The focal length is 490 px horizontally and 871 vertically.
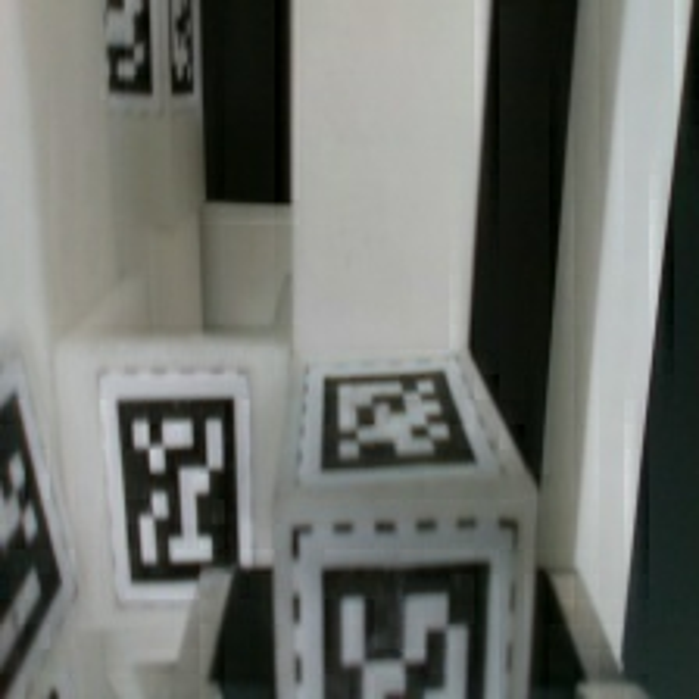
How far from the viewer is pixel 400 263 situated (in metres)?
0.08

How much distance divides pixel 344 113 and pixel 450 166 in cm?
1.8

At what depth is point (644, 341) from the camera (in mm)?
161

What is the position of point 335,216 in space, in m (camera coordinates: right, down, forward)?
(-0.003, -0.012, 0.082)

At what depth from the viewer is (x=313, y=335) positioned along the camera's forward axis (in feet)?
0.28

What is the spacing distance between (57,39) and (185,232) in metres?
0.09

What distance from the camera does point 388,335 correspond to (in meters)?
0.09

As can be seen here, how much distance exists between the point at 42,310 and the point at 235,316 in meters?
0.10

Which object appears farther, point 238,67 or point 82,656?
point 238,67

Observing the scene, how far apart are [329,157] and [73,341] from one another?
0.164 ft

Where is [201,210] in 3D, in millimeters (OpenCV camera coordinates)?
(-56, -28, 181)

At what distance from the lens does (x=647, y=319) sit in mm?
160

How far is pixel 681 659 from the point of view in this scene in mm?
220

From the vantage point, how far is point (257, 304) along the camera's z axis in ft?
0.60

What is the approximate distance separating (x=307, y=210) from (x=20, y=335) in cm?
5.1

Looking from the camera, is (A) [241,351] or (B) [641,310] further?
(B) [641,310]

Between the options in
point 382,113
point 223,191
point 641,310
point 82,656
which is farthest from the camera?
point 223,191

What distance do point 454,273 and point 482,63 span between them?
0.02 m

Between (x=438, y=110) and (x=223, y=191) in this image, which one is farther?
(x=223, y=191)

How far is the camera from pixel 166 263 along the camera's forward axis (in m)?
0.16

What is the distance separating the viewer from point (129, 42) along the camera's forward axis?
5.70 inches

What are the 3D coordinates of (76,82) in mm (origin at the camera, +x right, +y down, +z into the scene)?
(-53, -28, 94)

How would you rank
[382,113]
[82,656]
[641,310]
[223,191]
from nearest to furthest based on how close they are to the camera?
[382,113] < [82,656] < [641,310] < [223,191]
